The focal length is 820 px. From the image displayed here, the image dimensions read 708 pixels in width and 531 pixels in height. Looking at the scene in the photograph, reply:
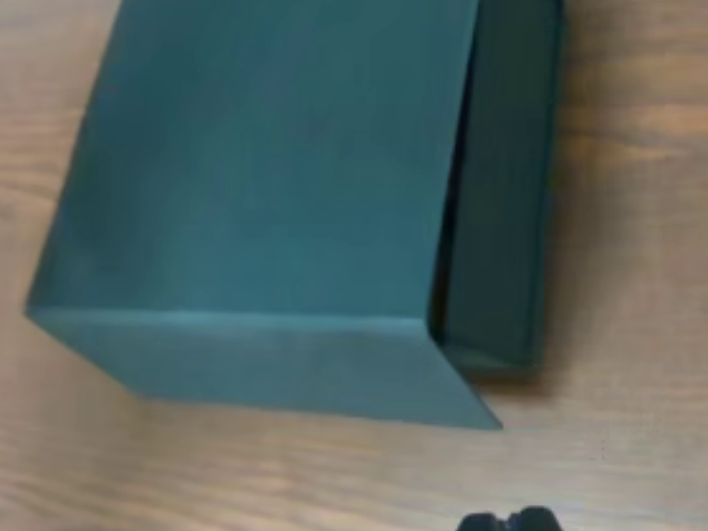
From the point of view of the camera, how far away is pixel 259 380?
36.6 cm

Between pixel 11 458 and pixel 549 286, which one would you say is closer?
pixel 549 286

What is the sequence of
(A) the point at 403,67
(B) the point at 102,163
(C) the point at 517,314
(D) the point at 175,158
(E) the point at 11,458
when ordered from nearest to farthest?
1. (A) the point at 403,67
2. (C) the point at 517,314
3. (D) the point at 175,158
4. (B) the point at 102,163
5. (E) the point at 11,458

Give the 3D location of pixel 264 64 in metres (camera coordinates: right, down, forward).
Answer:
(-0.035, -0.084, 0.353)

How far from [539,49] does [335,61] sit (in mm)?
93

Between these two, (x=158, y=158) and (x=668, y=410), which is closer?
(x=668, y=410)

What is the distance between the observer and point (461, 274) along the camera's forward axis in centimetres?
29.3

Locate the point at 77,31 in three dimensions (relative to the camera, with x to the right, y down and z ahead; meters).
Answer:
(-0.180, -0.156, 0.585)

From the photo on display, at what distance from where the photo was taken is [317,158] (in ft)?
1.055

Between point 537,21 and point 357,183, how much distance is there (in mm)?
118

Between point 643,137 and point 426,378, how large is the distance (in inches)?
5.74

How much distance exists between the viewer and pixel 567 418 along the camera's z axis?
1.095 feet

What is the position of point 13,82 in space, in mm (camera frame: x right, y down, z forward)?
(-228, -126, 609)

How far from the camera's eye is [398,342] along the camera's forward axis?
0.935 ft

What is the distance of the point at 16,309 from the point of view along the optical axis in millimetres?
541

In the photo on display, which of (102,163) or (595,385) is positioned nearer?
(595,385)

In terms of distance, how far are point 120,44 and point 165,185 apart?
90 millimetres

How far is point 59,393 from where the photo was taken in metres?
0.502

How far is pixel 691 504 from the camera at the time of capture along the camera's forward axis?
0.298 meters

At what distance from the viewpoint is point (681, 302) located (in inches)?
12.55

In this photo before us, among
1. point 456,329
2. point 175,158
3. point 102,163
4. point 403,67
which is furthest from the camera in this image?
point 102,163

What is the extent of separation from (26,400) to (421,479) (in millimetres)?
265

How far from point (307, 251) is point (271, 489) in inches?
5.89
